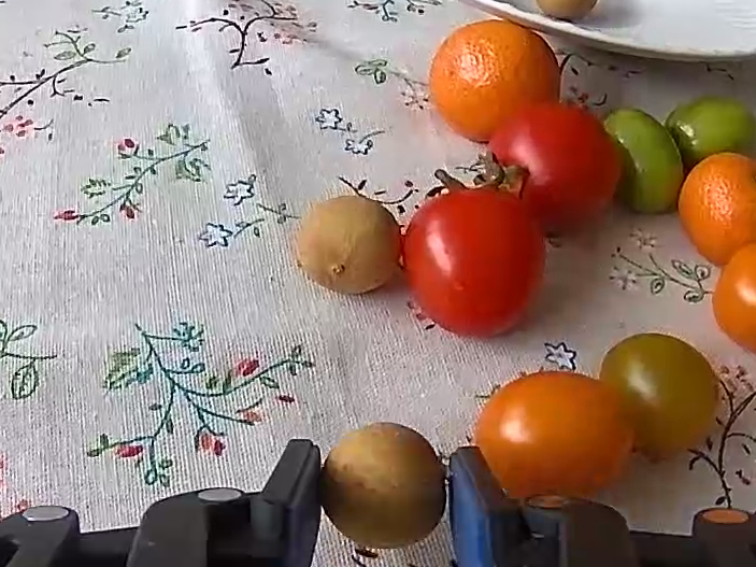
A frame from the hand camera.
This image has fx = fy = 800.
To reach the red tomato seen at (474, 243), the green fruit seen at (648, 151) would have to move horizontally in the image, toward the left.
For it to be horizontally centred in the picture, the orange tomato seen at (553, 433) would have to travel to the left.
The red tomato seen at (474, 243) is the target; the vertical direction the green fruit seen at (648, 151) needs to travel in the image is down.
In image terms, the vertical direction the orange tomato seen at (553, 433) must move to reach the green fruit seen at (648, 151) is up.
